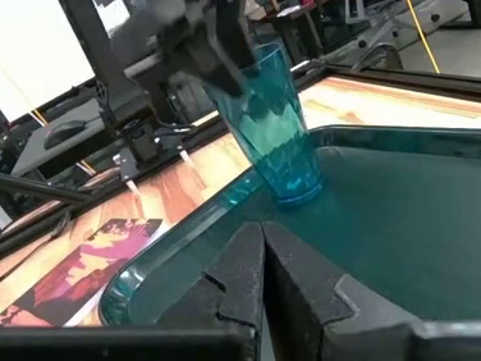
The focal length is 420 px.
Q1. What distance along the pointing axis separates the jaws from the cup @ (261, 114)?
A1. 29 centimetres

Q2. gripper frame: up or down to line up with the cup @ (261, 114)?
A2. down

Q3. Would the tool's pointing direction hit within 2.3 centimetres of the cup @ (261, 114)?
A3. no

